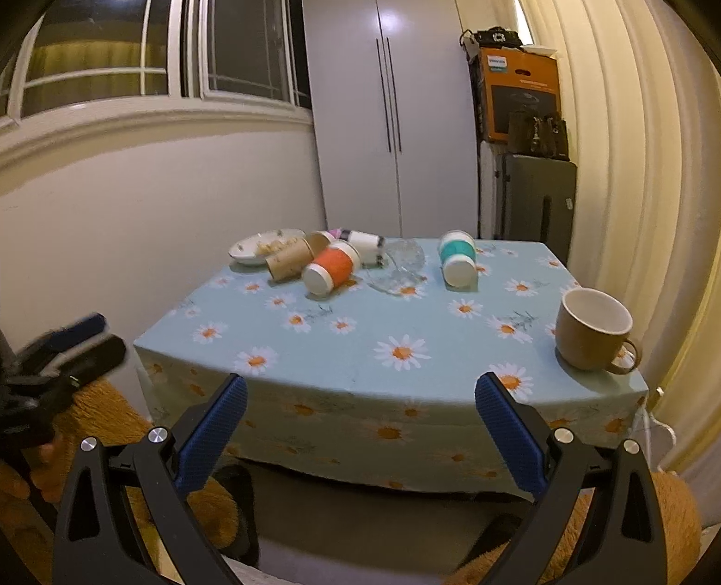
### Depth check: which is nearer the camera, the teal-sleeved cup seen at (456, 257) or the white bowl seen at (266, 246)?
the teal-sleeved cup

### is the spot seen at (365, 244) closer than 1000 mm to the camera
yes

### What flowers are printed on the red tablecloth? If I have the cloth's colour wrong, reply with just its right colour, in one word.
Blue

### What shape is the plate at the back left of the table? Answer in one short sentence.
The plate is round.

### Between the brown mug seen at (594, 329) and the brown paper cup seen at (289, 260), which is nearer the lens?
the brown mug

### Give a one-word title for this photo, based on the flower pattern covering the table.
Daisies

### What's the depth of the orange-sleeved cup seen at (331, 268) in this frame?
469 mm

